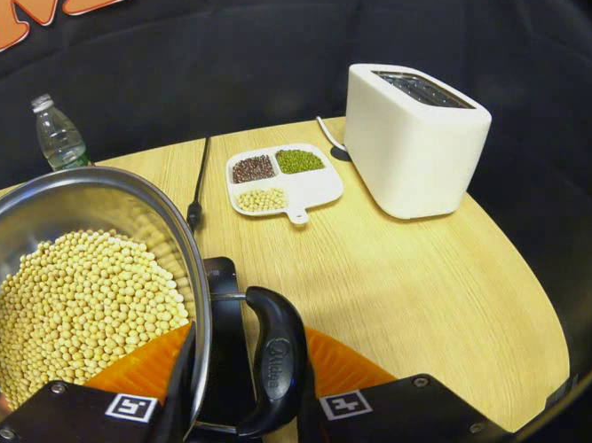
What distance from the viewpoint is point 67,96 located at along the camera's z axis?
0.408 meters

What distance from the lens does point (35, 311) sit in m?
0.148

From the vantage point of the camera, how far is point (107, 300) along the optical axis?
6.52 inches

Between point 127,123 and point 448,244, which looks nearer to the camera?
point 448,244

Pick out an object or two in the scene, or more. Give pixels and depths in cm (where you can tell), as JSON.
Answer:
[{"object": "wooden table", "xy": [427, 291], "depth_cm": 26.6}, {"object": "white toaster", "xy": [415, 137], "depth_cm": 25.3}, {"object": "black cable", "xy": [195, 214]}, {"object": "pot", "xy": [56, 212], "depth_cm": 17.7}]

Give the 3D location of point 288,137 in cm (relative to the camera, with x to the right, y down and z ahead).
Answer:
(-0.9, -17.4, 50.6)

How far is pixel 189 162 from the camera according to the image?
18.45 inches

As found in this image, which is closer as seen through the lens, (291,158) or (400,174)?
(400,174)

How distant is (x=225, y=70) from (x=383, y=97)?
0.372 m

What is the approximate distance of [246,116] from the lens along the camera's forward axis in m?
0.578

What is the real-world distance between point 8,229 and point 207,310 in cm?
21.8

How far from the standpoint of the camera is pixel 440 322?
0.781 ft

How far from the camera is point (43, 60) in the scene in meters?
0.320

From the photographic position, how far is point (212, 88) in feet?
1.672

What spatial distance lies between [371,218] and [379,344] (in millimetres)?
173

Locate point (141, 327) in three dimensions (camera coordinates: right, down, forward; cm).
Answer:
(-9.7, 8.3, 15.6)

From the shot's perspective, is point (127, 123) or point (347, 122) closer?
point (347, 122)

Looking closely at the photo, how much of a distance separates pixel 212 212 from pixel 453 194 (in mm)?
312
